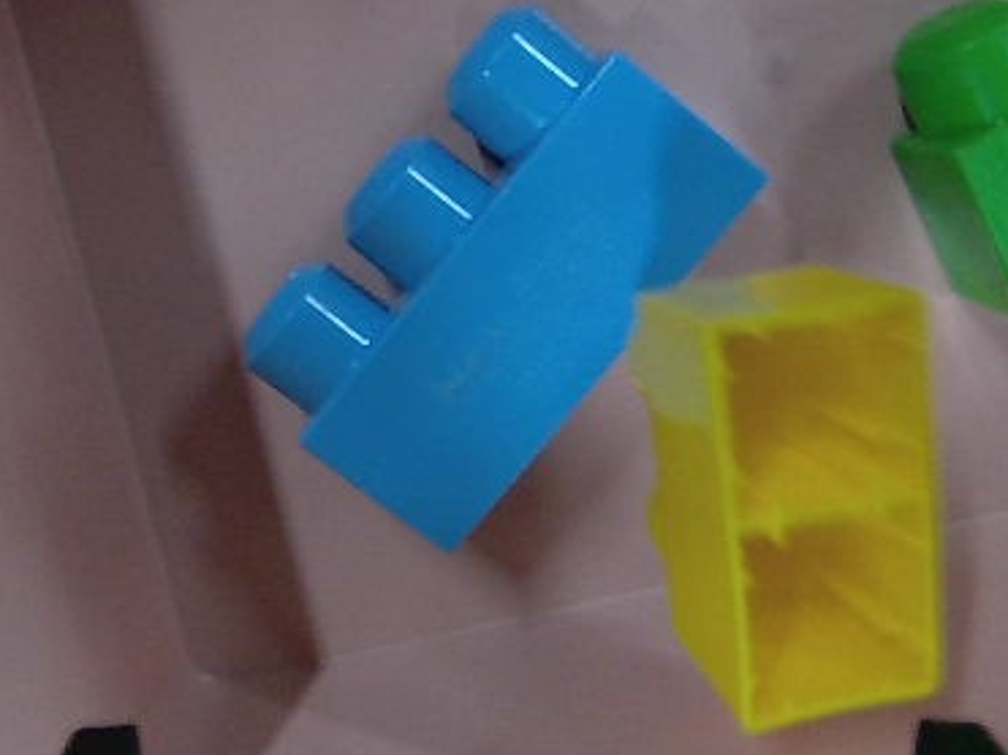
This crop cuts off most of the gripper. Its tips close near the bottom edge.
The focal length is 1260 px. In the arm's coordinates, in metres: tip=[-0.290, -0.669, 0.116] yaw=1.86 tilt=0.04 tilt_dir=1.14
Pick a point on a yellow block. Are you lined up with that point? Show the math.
Yellow block: at (783, 381)
Going straight down, the gripper lands at: (489, 518)
Error right in the image: about 0.052 m
Error up in the image: about 0.028 m
Image right, in the arm's axes = (cos(yaw), sin(yaw)) = (cos(1.86), sin(1.86)) = (-0.285, 0.958)
Image up, in the arm's axes = (-sin(yaw), cos(yaw)) = (-0.958, -0.285)
Move = error right * image right + error up * image up = 0.052 * (-0.285, 0.958) + 0.028 * (-0.958, -0.285) = (-0.042, 0.042) m
Target = tip + move = (-0.290, -0.669) + (-0.042, 0.042) = (-0.332, -0.627) m
Distance to move = sqrt((-0.042)^2 + 0.042^2) = 0.059 m
Lined up (within 0.02 m)? 0.059 >= 0.02, so no
